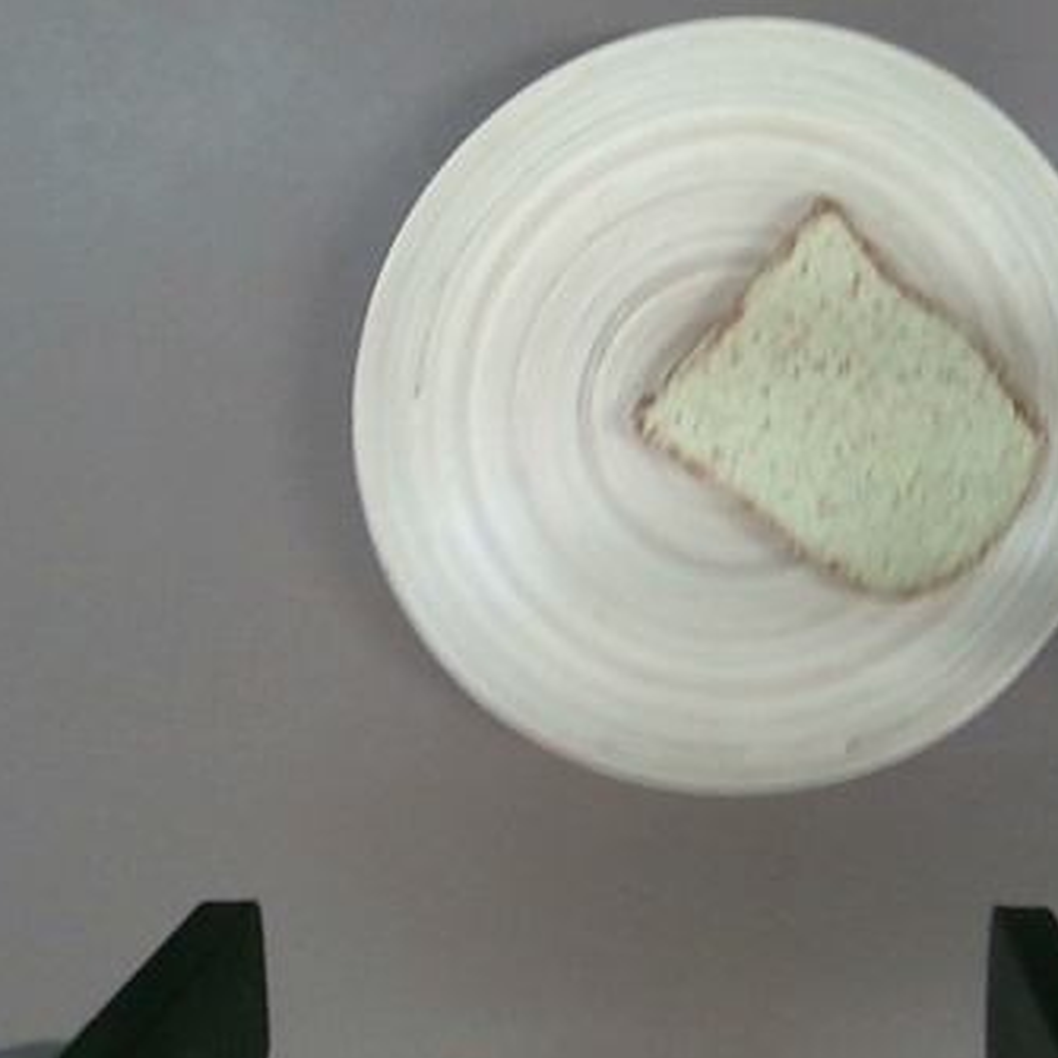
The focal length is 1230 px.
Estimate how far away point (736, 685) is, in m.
0.525
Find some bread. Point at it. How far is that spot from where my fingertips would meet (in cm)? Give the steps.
Where the fingertips would meet: pixel (626, 978), depth ~ 16.4 cm
Bread: pixel (837, 403), depth ~ 48.8 cm
Forward = object depth - fingertip depth = 48.8 - 16.4 = 32.4 cm
Right of the fingertips ~ 6.4 cm
Down from the fingertips ~ -10.6 cm
Distance = sqrt(forward**2 + right**2 + down**2) = sqrt(32.4**2 + 6.4**2 + (-10.6)**2) = 34.7 cm
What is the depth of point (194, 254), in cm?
48.3
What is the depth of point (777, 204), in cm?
48.4
